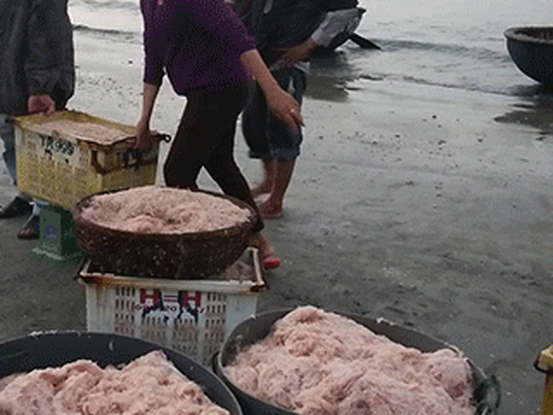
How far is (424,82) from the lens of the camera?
1621 cm

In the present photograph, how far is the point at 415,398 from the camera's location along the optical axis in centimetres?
288

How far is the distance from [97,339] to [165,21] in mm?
2270

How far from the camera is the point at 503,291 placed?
5.86 meters

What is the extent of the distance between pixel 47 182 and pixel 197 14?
5.19 feet

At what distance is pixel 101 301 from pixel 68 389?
106cm

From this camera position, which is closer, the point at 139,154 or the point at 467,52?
the point at 139,154

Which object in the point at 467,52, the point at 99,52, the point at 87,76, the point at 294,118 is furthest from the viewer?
the point at 467,52

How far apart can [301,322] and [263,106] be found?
3535 mm

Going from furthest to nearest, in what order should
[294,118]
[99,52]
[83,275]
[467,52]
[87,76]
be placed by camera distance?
[467,52] > [99,52] > [87,76] > [294,118] > [83,275]

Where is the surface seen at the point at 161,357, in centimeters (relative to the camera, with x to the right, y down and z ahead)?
(-39, 51, 300)

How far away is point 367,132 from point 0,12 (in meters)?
5.77

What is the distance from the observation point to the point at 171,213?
13.7 ft

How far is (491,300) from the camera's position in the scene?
5712mm

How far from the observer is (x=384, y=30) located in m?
24.8

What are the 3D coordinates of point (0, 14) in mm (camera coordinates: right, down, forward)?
(-1792, -1259, 5580)

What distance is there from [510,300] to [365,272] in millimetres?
910

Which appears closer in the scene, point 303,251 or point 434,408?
point 434,408

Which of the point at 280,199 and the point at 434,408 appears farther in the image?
the point at 280,199

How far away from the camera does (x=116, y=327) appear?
153 inches

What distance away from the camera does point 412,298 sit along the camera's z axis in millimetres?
5642

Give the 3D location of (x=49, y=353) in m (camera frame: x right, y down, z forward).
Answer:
(-0.80, 0.51, 3.03)

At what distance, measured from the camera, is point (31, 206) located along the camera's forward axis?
21.1ft
